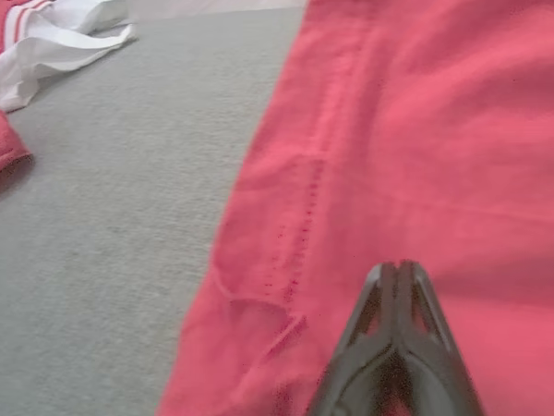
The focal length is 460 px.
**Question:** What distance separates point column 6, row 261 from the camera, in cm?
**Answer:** 22.8 centimetres

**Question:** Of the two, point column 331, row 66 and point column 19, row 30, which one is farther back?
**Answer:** point column 19, row 30

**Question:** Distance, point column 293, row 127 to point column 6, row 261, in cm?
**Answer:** 16.8 centimetres

